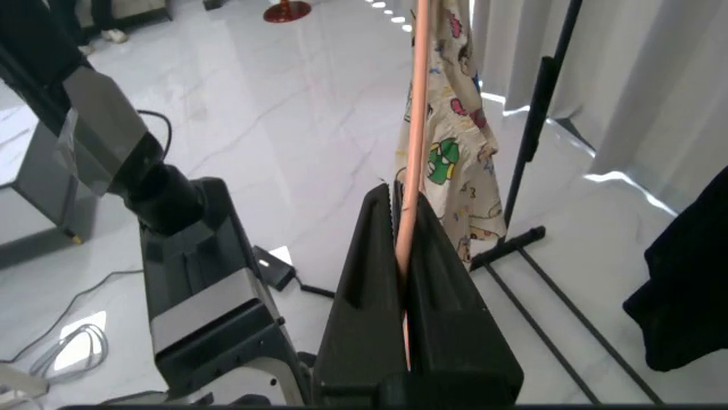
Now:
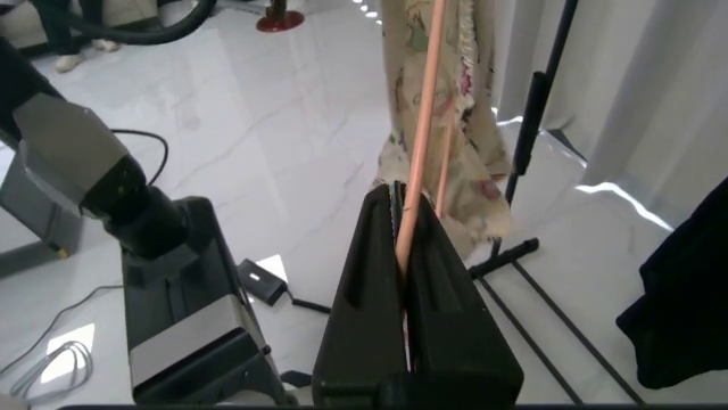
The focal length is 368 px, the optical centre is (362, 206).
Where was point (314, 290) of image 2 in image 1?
[322, 277]
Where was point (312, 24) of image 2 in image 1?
[319, 14]
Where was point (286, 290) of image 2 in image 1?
[294, 277]
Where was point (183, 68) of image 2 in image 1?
[191, 59]
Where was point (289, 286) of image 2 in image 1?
[297, 272]
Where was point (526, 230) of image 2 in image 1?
[532, 219]
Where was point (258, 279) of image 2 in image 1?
[267, 265]
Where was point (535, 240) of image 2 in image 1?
[541, 228]
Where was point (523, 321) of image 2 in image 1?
[529, 307]
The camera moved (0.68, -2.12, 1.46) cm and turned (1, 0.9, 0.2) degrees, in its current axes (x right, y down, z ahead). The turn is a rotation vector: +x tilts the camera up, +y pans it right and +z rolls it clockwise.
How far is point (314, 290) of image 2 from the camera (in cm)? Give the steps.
In image 1: (322, 277)
Lens distortion: small
Without the rotation = (322, 277) rotated by (-1, -0.9, -0.2) degrees = (316, 284)
Disparity in y = 284 - 290 = -6 px, too small to triangulate
Estimated depth ≈ 132.1 cm
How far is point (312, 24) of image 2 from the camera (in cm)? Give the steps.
In image 1: (319, 14)
Lens distortion: small
Without the rotation = (319, 14) rotated by (-1, -0.9, -0.2) degrees = (313, 22)
Disparity in y = 22 - 24 = -2 px, too small to triangulate
Estimated depth ≈ 281.3 cm
